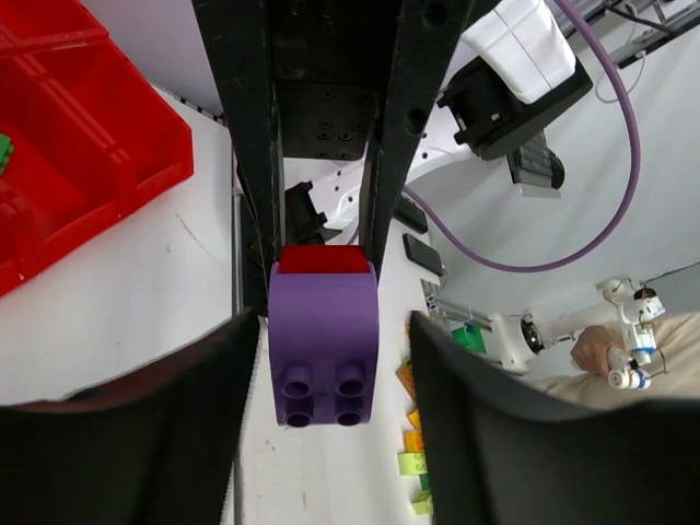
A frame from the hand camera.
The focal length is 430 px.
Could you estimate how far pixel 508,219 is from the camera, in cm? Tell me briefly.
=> About 145.3 centimeters.
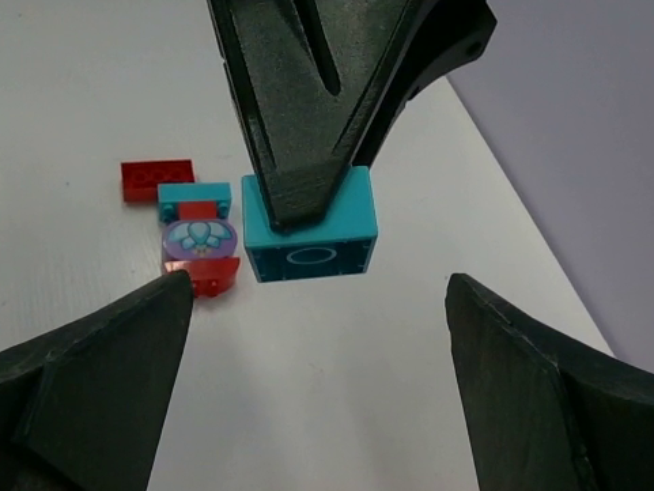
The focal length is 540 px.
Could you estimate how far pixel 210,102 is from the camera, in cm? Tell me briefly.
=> About 56.8 centimeters.
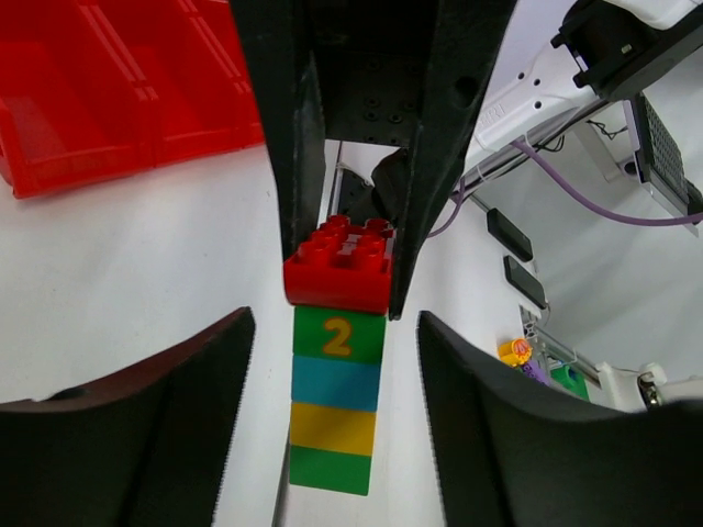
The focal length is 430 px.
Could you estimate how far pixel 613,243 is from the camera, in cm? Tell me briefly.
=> About 119.8 centimeters.
